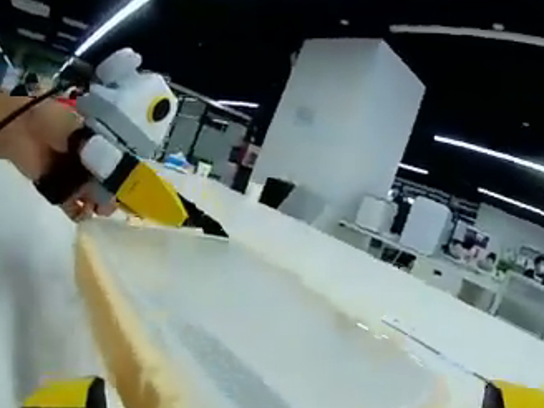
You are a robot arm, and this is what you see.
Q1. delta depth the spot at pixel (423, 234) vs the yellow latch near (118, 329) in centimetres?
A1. 240

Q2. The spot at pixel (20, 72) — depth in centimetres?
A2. 483

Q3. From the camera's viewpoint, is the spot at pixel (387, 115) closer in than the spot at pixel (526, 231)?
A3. Yes.

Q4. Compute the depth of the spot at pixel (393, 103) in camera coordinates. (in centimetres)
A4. 352

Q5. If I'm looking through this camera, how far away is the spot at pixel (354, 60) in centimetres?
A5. 337

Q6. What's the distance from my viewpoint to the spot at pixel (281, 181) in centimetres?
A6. 319

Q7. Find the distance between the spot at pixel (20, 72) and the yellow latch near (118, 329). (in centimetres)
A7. 703

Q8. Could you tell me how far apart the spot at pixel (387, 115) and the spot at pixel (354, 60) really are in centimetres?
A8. 68

